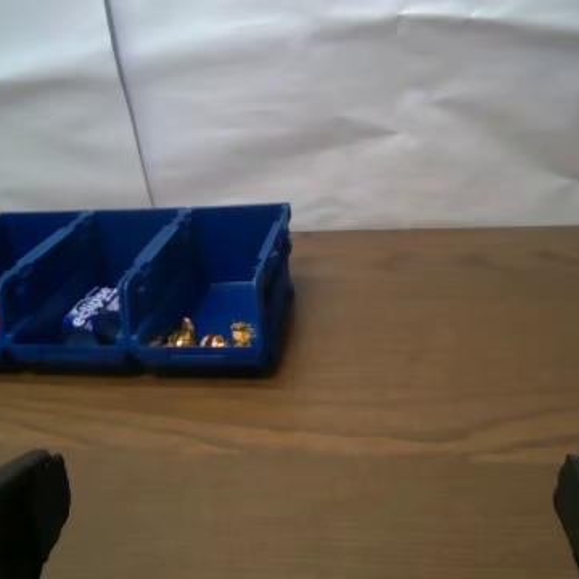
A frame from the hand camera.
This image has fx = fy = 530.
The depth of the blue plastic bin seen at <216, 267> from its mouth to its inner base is 78 millimetres.
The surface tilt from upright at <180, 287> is 2 deg.
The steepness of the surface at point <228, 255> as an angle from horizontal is 86 deg.
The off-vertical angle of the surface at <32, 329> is 6 deg.
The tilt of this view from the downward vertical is 61 deg.
